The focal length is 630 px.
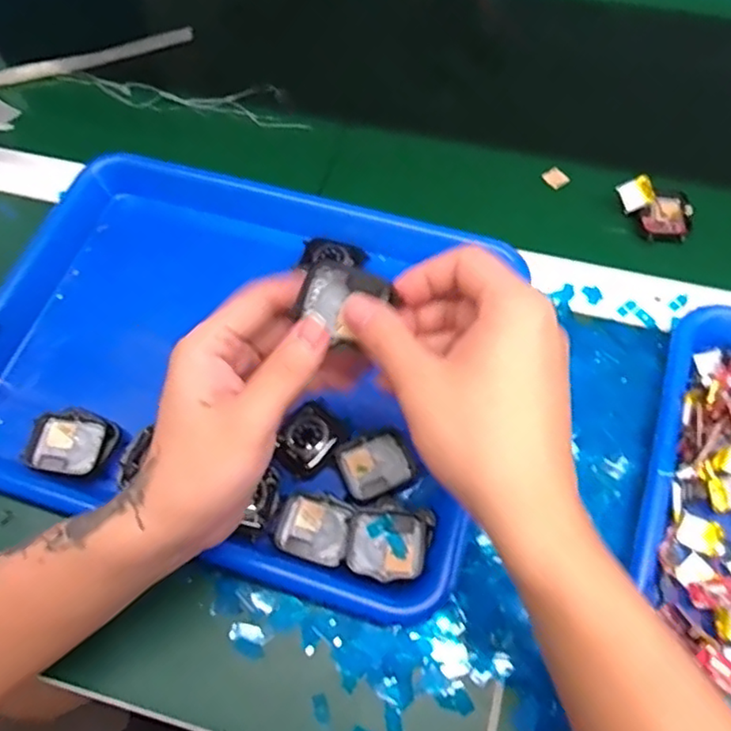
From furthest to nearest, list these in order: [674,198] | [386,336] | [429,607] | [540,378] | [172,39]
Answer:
[172,39] → [674,198] → [429,607] → [386,336] → [540,378]

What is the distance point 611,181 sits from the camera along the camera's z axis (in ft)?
1.564

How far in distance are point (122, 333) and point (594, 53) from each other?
0.705 metres

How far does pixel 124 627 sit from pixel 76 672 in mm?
32

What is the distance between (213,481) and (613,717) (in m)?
0.183

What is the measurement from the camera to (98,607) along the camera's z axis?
29.6 centimetres

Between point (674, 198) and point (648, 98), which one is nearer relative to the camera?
point (674, 198)

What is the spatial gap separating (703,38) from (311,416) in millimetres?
745

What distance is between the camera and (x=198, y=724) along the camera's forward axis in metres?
0.335

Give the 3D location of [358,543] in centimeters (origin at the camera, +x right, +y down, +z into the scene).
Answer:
(-0.4, 9.9, 35.3)

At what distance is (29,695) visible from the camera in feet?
3.215

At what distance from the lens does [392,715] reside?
331 millimetres

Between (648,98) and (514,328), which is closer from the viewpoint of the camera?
(514,328)

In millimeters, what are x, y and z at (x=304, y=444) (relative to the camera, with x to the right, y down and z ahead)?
(-37, 48, 388)

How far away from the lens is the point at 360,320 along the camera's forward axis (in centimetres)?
28.4

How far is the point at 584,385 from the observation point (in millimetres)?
408

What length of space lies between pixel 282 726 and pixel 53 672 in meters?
0.127

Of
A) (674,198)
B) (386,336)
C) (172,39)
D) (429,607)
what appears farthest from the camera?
(172,39)

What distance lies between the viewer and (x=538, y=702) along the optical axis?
0.329 m

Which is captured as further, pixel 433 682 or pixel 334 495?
pixel 334 495

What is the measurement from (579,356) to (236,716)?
0.296 m

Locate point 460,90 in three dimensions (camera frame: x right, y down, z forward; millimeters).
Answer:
(153, -444, 1028)

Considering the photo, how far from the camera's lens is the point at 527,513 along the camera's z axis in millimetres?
238
